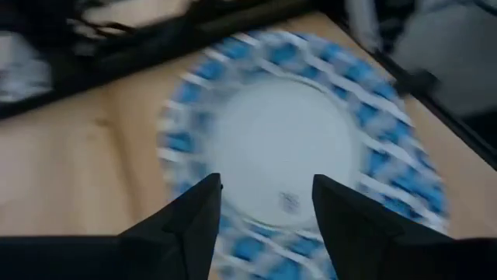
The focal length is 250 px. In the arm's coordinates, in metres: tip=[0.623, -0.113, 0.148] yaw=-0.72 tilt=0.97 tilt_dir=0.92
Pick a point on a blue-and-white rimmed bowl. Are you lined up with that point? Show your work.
Blue-and-white rimmed bowl: pixel (242, 93)
Spot straight below the gripper: (277, 251)
Offset right in the image ≈ -0.029 m
Offset up in the image ≈ 0.158 m
Image right, in the arm's axes = (cos(yaw), sin(yaw)) = (cos(-0.72), sin(-0.72)) = (0.752, -0.659)
Image up, in the arm's axes = (-sin(yaw), cos(yaw)) = (0.659, 0.752)
Move = offset right * image right + offset up * image up = -0.029 * (0.752, -0.659) + 0.158 * (0.659, 0.752) = (0.082, 0.138) m
Target = tip + move = (0.623, -0.113) + (0.082, 0.138) = (0.705, 0.025) m
Distance to move = sqrt(0.082^2 + 0.138^2) = 0.161 m
Lined up (within 0.02 m)? 0.161 >= 0.02, so no
